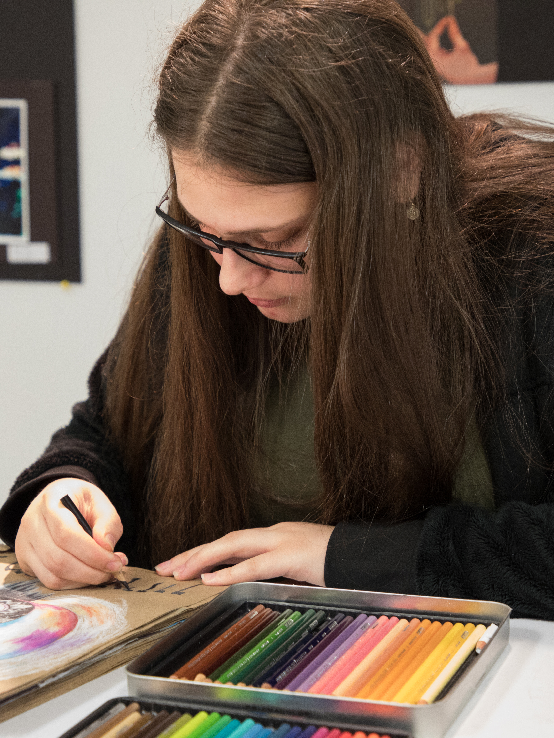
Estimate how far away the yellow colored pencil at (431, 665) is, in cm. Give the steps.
Edge pixels: (467, 623), (401, 702)
True span across the view ≈ 7.4 cm
Span in the image = √((467 − 401)² + (702 − 623)²) = 103 px
Focal length ≈ 950 px
Depth = focal length × true span / span in the image = 950 × 7.4 / 103 = 68.3 cm
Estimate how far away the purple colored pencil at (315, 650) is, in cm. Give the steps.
Edge pixels: (277, 689), (351, 617)
True span across the view ≈ 7.7 cm
Span in the image = √((351 − 277)² + (689 − 617)²) = 103 px
Depth = focal length × true span / span in the image = 950 × 7.7 / 103 = 71.0 cm
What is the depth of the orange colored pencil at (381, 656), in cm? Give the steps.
Edge pixels: (415, 618), (342, 696)
True span across the view ≈ 7.8 cm
Span in the image = √((415 − 342)² + (696 − 618)²) = 107 px
Depth = focal length × true span / span in the image = 950 × 7.8 / 107 = 69.3 cm
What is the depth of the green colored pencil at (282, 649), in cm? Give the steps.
Edge pixels: (323, 611), (250, 686)
True span across the view ≈ 8.0 cm
Span in the image = √((323 − 250)² + (686 − 611)²) = 105 px
Depth = focal length × true span / span in the image = 950 × 8.0 / 105 = 72.4 cm
